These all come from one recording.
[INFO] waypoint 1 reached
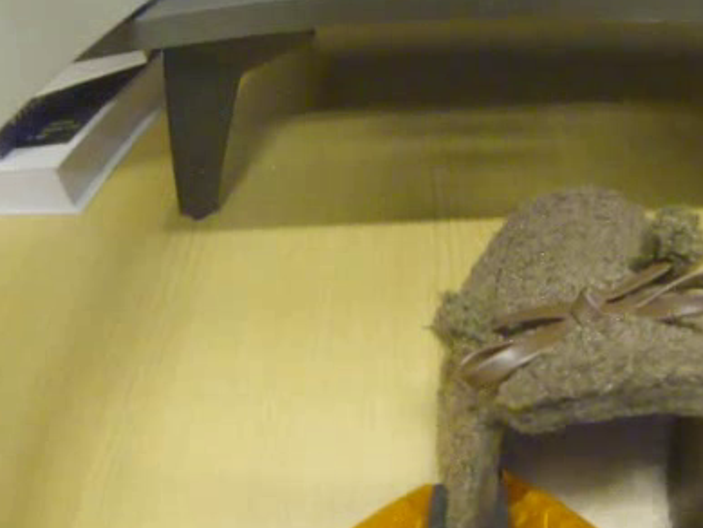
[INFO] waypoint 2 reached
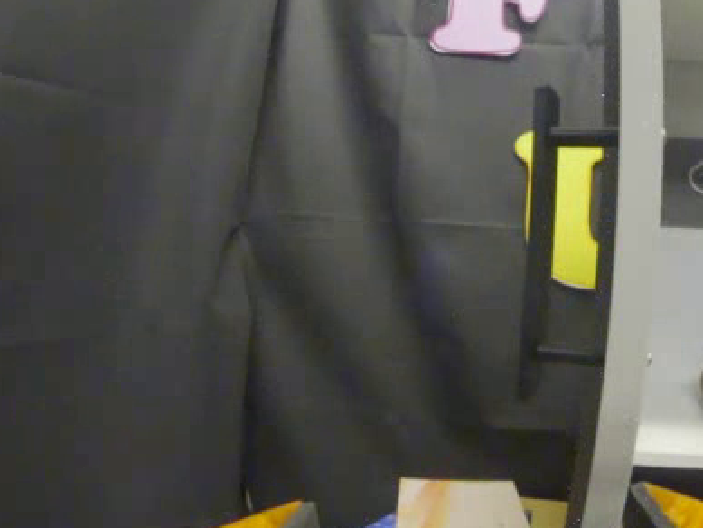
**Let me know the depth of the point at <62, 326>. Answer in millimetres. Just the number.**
800

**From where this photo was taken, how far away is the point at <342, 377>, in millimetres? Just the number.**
1103

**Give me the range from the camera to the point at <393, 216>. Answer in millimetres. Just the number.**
1088

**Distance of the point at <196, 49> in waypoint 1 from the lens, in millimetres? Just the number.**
252

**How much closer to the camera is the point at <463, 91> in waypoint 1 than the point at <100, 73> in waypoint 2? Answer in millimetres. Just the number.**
446

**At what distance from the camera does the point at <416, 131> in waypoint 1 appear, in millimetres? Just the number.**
332

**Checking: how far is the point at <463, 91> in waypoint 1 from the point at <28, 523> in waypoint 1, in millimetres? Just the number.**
369

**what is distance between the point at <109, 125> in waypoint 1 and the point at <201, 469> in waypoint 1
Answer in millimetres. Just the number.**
267

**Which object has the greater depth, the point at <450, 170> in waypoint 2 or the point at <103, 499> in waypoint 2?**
point at <450, 170> in waypoint 2

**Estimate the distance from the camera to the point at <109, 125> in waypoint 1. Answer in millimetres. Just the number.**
358

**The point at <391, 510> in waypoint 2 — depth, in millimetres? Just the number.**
1083

